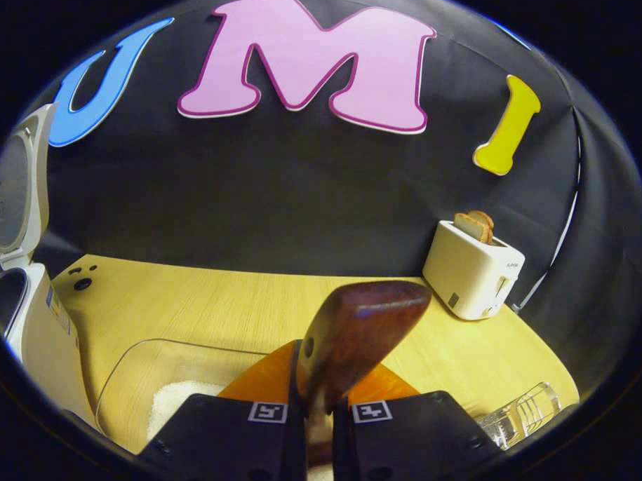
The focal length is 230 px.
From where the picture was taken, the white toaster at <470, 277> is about 34.0cm away.
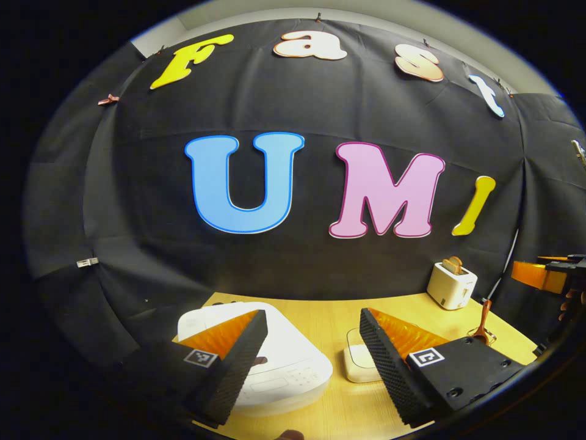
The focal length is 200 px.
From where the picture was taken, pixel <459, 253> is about 57.8cm away.
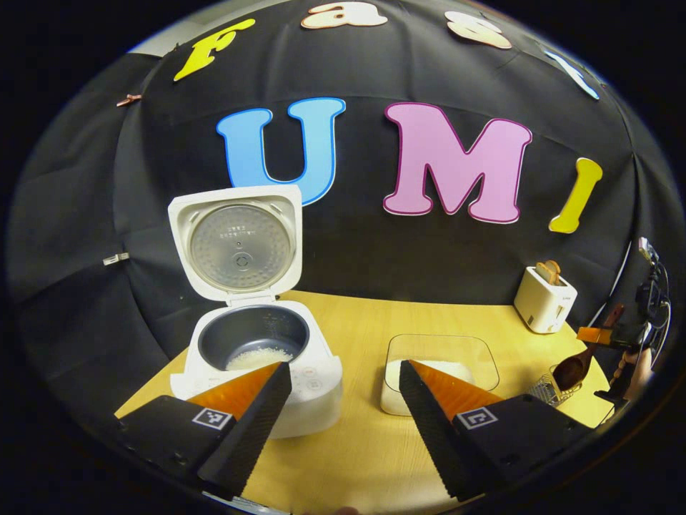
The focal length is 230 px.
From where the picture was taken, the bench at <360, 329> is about 58.7cm away.
